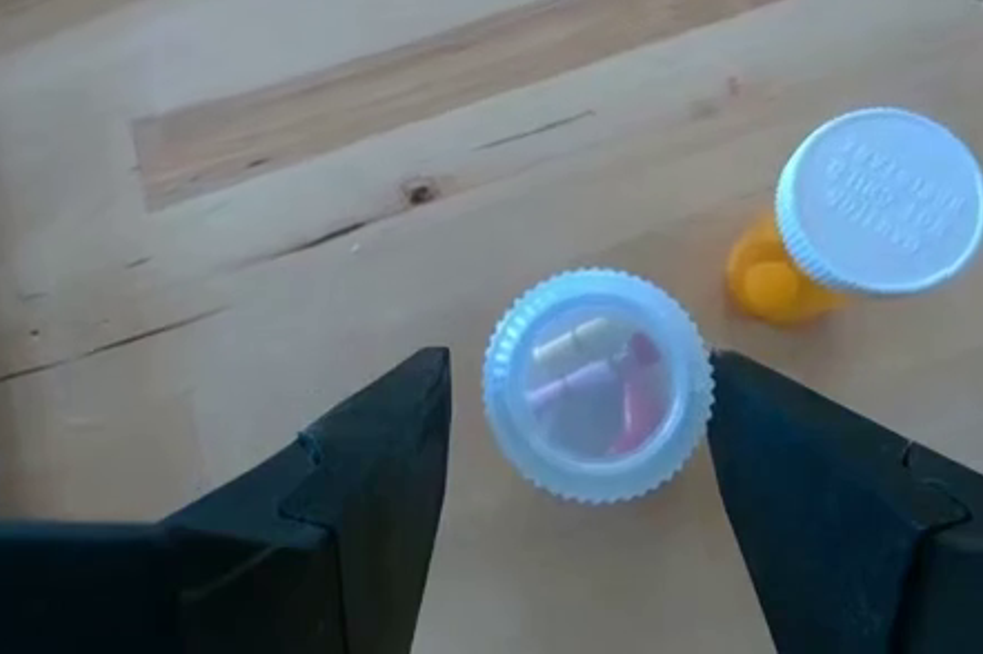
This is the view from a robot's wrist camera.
fingertips → the orange bottle near (872, 221): 5 centimetres.
